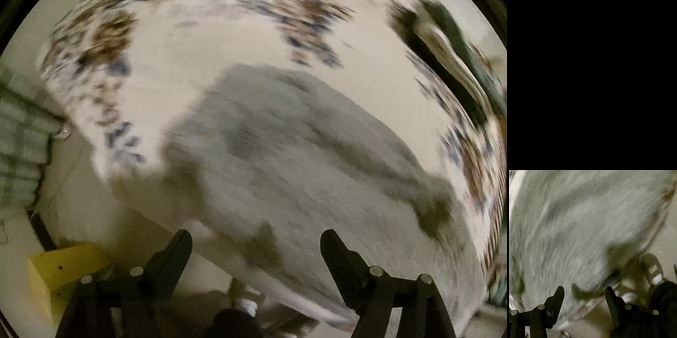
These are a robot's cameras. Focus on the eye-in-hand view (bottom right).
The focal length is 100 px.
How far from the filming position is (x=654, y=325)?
50 mm

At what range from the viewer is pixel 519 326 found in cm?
4.5

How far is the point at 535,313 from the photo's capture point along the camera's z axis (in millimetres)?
61

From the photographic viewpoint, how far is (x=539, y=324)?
50 mm

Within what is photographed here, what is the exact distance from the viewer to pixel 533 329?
44mm

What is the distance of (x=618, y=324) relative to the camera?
60 millimetres

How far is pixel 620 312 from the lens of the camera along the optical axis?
0.07 metres

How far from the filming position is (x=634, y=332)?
0.152 feet

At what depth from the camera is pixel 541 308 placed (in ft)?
0.23
